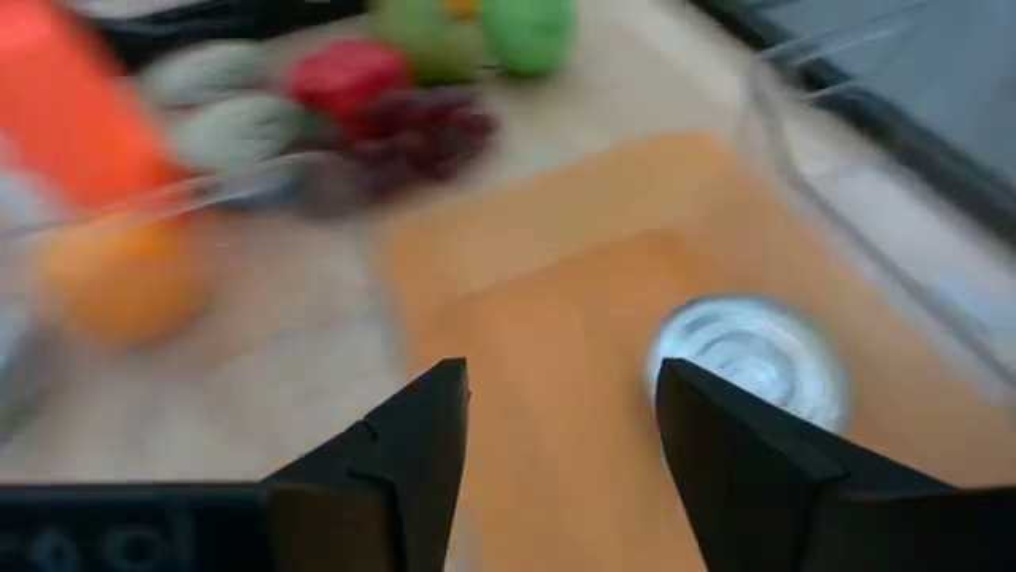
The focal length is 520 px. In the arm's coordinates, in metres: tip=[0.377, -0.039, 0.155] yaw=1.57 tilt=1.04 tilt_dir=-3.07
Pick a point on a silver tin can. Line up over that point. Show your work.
Silver tin can: at (745, 359)
Where the gripper would land: (573, 539)
Offset right in the image: about 0.081 m
Offset up in the image: about 0.063 m
Image right, in the arm's axes = (cos(yaw), sin(yaw)) = (cos(1.57), sin(1.57)) = (0.001, 1.000)
Image up, in the arm's axes = (-sin(yaw), cos(yaw)) = (-1.000, 0.001)
Move = offset right * image right + offset up * image up = 0.081 * (0.001, 1.000) + 0.063 * (-1.000, 0.001) = (-0.063, 0.081) m
New position = tip + move = (0.377, -0.039) + (-0.063, 0.081) = (0.314, 0.042) m
Distance to move = sqrt((-0.063)^2 + 0.081^2) = 0.103 m
Lined up already (within 0.02 m)? 0.103 >= 0.02, so no
